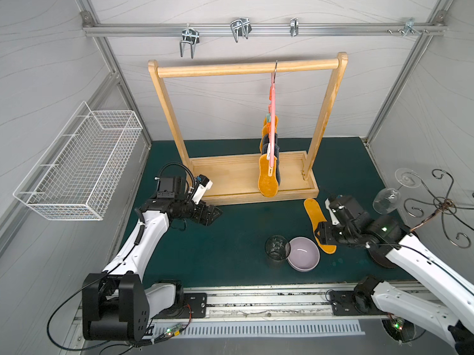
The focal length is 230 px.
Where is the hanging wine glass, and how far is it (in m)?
(407, 177), 0.680 m
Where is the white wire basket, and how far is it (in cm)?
(99, 145), 77.6 cm
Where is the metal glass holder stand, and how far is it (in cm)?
(446, 205), 63.1 cm
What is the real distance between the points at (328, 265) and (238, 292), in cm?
33.8
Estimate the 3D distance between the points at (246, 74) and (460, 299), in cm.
67.0
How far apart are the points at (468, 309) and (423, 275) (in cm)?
7.5
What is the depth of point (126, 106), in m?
1.054
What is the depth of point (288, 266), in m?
0.804
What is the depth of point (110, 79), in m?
0.905
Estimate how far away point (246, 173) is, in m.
1.141
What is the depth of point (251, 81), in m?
1.004
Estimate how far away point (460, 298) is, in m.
0.419
